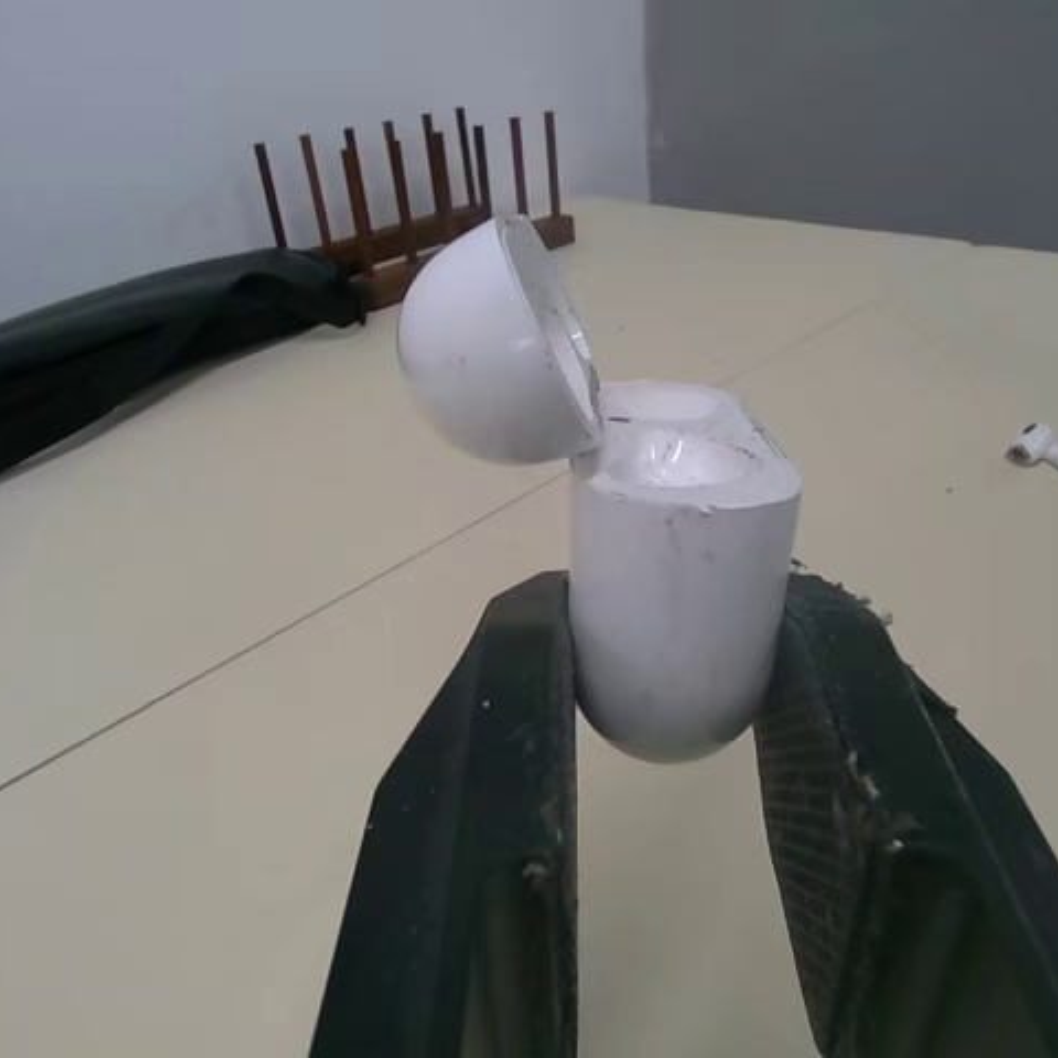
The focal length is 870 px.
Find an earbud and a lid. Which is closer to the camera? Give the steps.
Earbud: pixel (1037, 441), depth: about 31.7 cm
Lid: pixel (492, 347), depth: about 7.0 cm
Depths: 7.0 < 31.7
Closer: lid
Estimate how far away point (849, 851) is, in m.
0.063
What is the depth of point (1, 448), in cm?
38.7
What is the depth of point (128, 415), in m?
0.441
